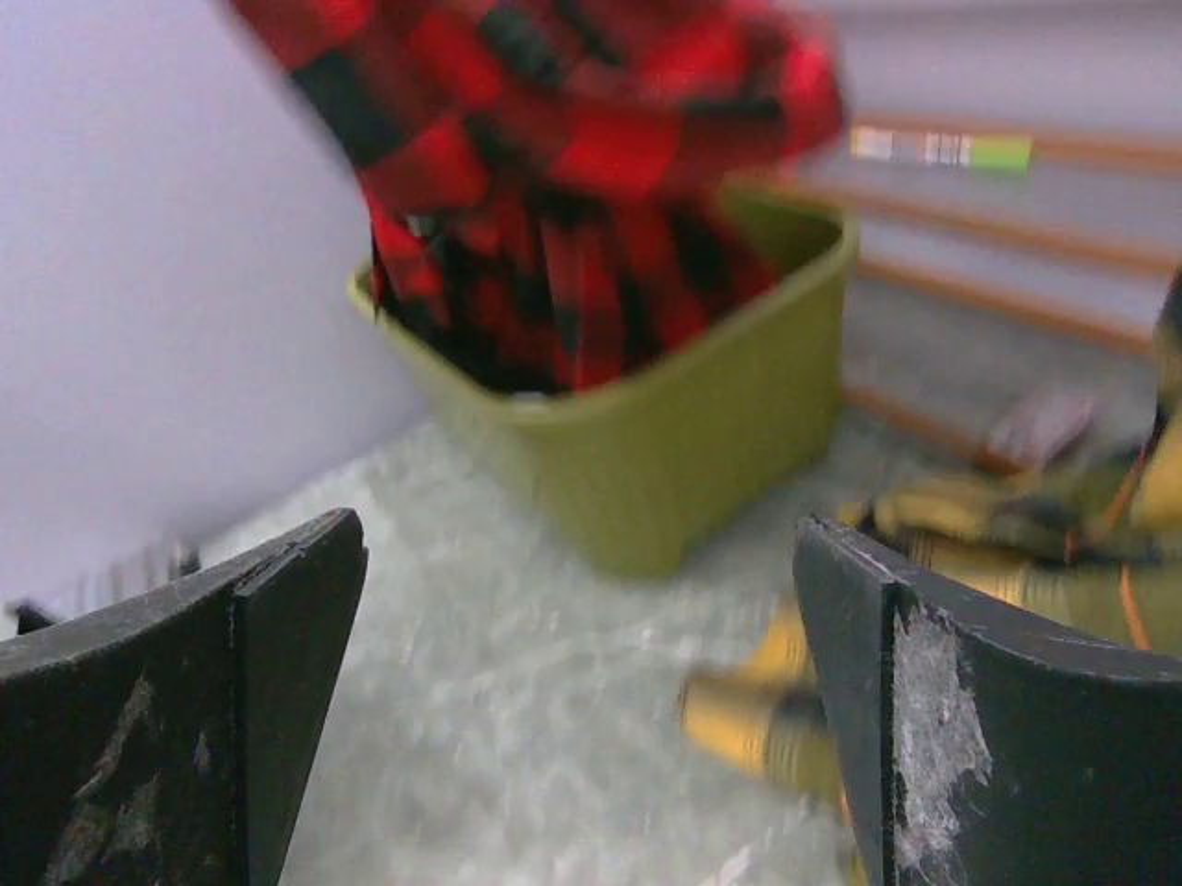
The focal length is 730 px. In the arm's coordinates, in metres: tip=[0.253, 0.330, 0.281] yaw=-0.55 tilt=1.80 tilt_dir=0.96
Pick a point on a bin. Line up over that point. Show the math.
Bin: pixel (641, 462)
Spot straight below the gripper: below the picture
Gap right in the picture ≈ -0.015 m
Gap up in the picture ≈ 0.212 m
Picture right, in the arm's axes = (cos(yaw), sin(yaw)) = (cos(-0.55), sin(-0.55)) = (0.853, -0.523)
Picture up, in the arm's axes = (-sin(yaw), cos(yaw)) = (0.523, 0.853)
Move = gap right · picture right + gap up · picture up = -0.015 · (0.853, -0.523) + 0.212 · (0.523, 0.853) = (0.098, 0.189) m
Target = tip + move = (0.253, 0.330) + (0.098, 0.189) = (0.351, 0.519) m
Length of the move = √(0.098² + 0.189²) = 0.213 m
Lined up to begin with (within 0.02 m)? 0.213 ≥ 0.02, so no
